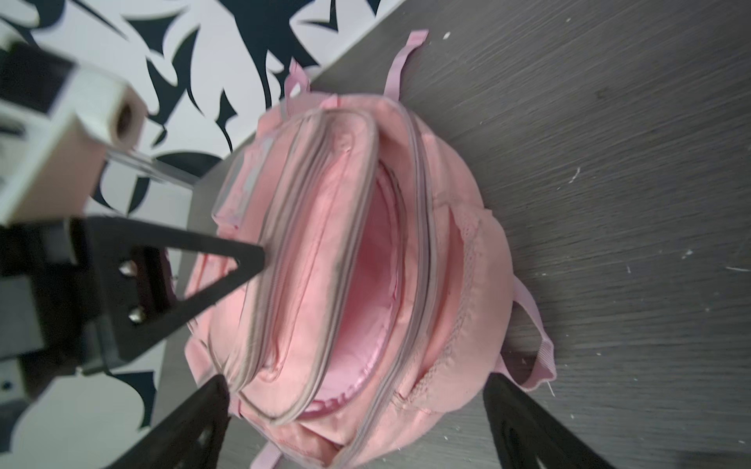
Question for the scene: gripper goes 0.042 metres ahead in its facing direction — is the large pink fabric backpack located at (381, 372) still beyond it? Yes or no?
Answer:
Yes.
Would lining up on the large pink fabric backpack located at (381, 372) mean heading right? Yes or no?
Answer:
Yes.
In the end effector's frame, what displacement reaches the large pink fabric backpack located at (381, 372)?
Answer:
Right: 0.015 metres; down: 0.065 metres; forward: 0.054 metres.
